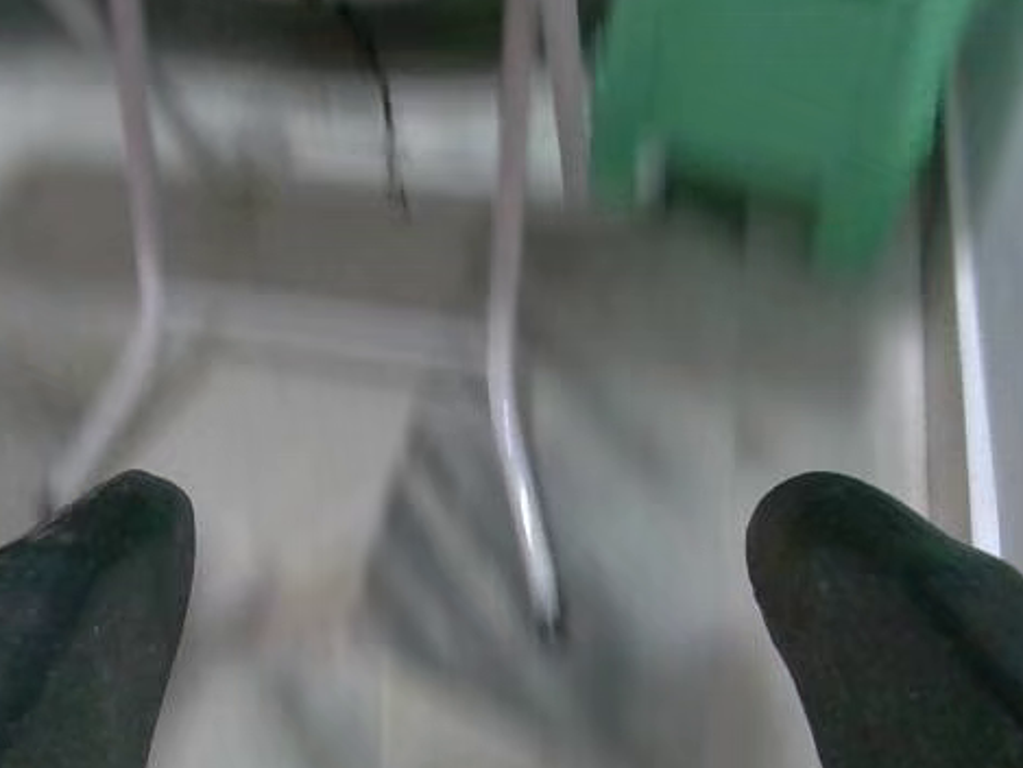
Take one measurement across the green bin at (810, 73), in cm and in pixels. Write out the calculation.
Real size ≈ 33.9 cm
Edge pixels: (607, 16), (934, 109)
Apparent size = √((934 − 607)² + (109 − 16)²) = 340 px
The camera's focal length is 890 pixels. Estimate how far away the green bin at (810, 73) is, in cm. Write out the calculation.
Depth = focal length × real size / apparent size = 890 × 33.9 / 340 = 88.7 cm
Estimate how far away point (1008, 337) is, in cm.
71.2
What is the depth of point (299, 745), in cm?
75.7
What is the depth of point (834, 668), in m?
0.085
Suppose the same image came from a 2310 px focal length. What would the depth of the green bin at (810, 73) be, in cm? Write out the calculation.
Depth = focal length × real size / apparent size = 2310 × 33.9 / 340 = 230.3 cm
